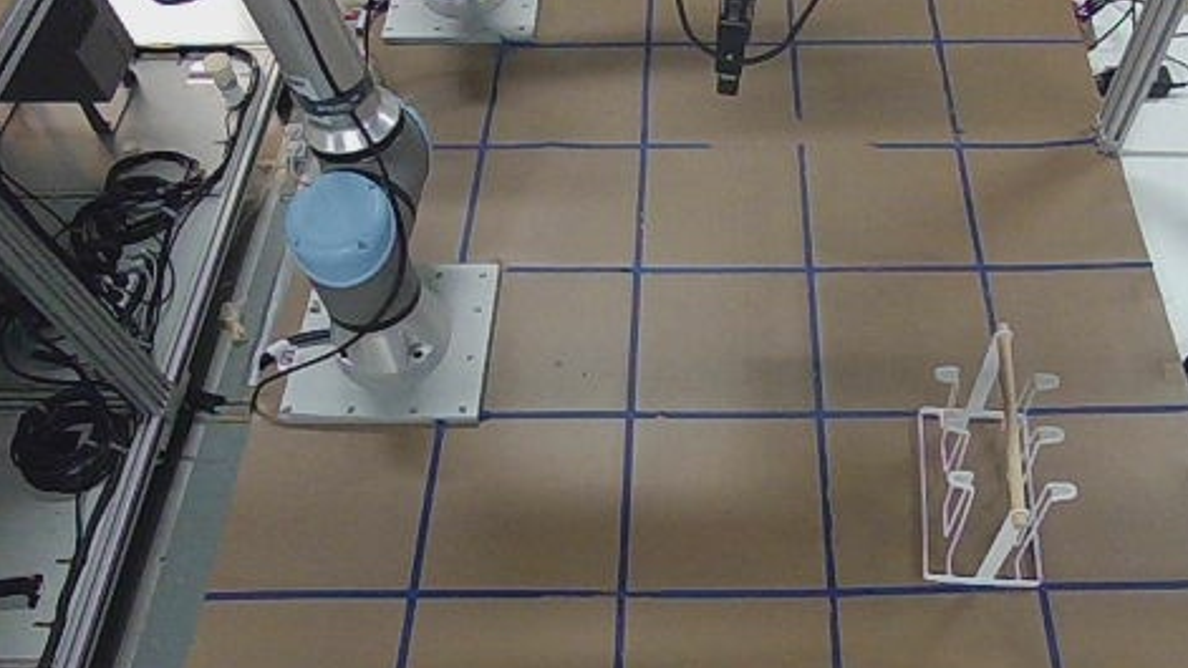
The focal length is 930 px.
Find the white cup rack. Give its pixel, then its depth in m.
(984, 505), 1.108 m
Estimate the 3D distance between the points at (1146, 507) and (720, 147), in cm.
80.2
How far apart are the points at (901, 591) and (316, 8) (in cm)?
87.1
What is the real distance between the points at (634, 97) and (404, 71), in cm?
37.3
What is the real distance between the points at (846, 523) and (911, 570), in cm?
9.4
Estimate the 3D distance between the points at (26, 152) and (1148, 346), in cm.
264.0
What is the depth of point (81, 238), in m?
2.162
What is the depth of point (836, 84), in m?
1.486
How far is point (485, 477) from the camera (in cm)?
113.7
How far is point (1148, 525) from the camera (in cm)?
109.4
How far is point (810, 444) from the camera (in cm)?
115.5
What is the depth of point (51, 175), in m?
2.310
